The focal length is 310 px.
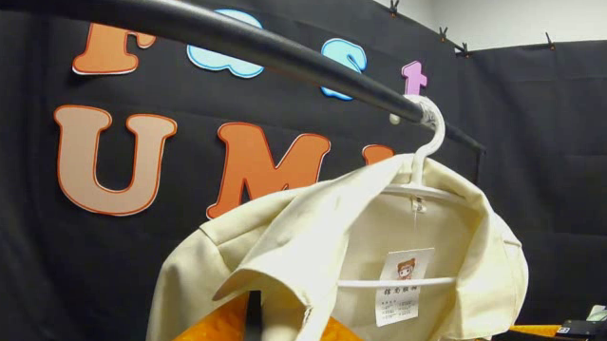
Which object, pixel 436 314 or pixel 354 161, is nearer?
pixel 436 314

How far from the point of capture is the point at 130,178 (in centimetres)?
73.6

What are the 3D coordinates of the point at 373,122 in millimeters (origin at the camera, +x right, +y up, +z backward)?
(269, 203, -1114)

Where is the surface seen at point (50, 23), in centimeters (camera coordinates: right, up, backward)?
(-73.6, 49.4, -56.1)

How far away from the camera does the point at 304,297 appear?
0.122 meters

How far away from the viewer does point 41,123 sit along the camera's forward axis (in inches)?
23.98

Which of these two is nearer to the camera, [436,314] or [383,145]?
[436,314]

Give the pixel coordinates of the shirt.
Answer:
(276, 254)

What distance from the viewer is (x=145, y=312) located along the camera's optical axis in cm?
78.8

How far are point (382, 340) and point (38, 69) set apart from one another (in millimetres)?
1031

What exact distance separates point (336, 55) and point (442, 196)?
2.918ft

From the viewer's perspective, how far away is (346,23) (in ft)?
3.449

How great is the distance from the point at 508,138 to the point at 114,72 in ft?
5.398

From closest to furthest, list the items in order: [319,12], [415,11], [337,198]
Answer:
[337,198]
[319,12]
[415,11]

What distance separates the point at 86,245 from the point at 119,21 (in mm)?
898

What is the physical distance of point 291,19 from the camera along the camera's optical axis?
0.934 m

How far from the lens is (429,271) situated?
0.280 meters

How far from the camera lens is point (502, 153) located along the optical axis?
1262mm
